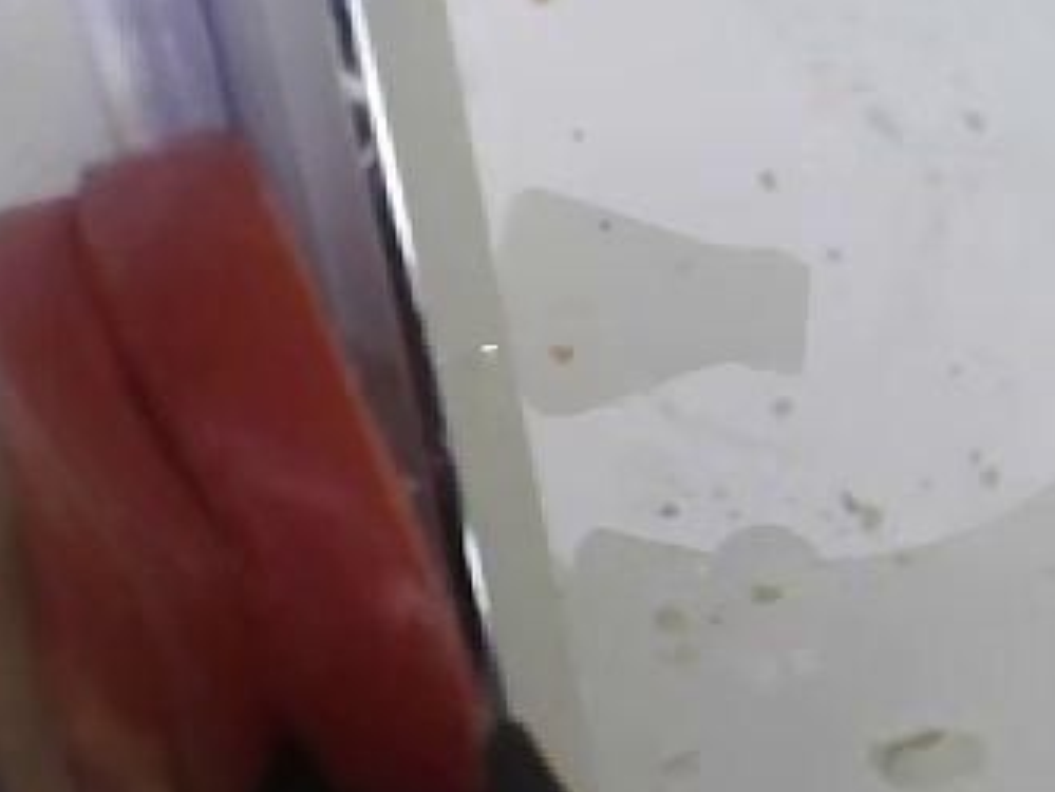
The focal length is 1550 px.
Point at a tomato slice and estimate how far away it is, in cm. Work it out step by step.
Pixel: (201, 286)
Endpoints: (220, 527), (384, 453)
Size in the image = sqrt((384 - 220)**2 + (527 - 453)**2) = 180 px
Physical size ~ 1.1 cm
Distance = focal length * physical size / size in the image = 1550 * 1.1 / 180 = 9.5 cm
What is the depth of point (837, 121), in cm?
14.8
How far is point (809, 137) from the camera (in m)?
0.15
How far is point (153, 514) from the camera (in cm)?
9.7
